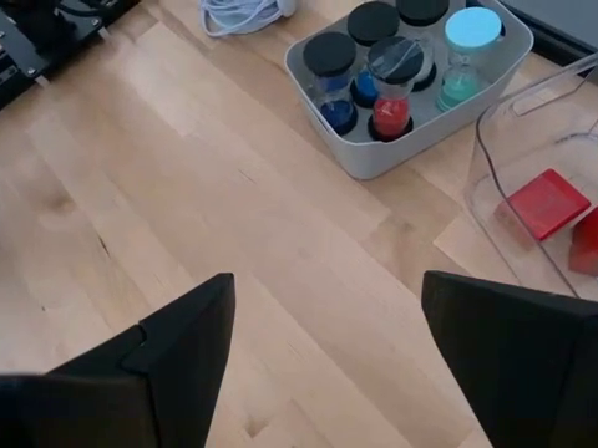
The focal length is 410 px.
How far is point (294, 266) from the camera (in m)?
0.394
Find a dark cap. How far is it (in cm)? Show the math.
Location: (329, 50)
Endpoints: (303, 54), (355, 54)
Apparent span = 355 − 303 = 52 px
Real span ≈ 4.6 cm
Depth = focal length × real span ÷ apparent span = 410 × 4.6 ÷ 52 = 36.3 cm
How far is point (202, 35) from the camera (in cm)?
53.7
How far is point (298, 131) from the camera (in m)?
0.453
